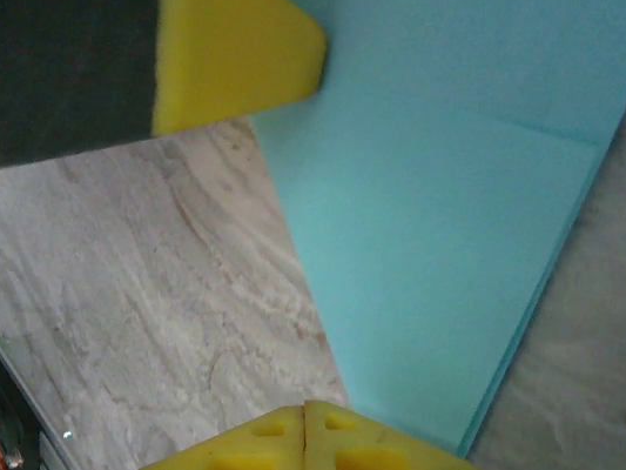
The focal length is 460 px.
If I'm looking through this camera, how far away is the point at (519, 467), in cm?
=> The depth is 8.8 centimeters.
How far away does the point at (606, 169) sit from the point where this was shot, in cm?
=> Its depth is about 7.4 centimeters.
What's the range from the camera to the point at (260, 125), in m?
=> The point at (260, 125) sits about 0.123 meters away.
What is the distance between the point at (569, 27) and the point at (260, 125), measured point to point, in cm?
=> Looks like 7.3 centimeters.
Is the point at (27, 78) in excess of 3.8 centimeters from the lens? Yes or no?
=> yes
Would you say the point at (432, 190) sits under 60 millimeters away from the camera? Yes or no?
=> no
